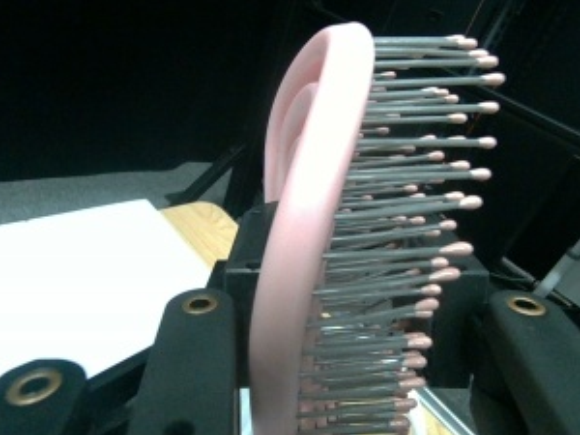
Question: I'd like the distance from the camera to the spot at (376, 10).
Answer: about 1.33 metres

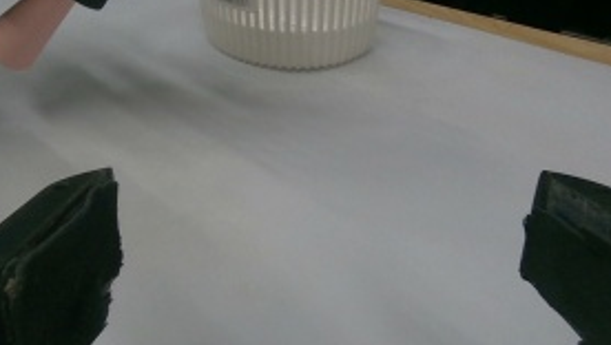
Question: I'd like the distance from the camera to the spot at (102, 98).
Answer: about 0.33 metres

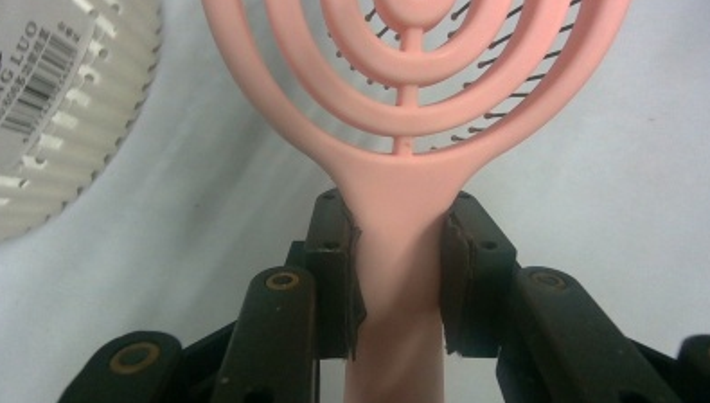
Question: I'd like the distance from the camera to the spot at (461, 225).
Answer: about 0.08 metres

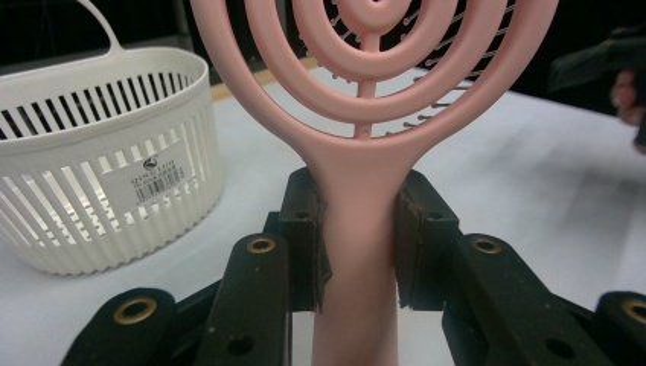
Question: I'd like the distance from the camera to the spot at (99, 192).
Answer: about 0.20 metres

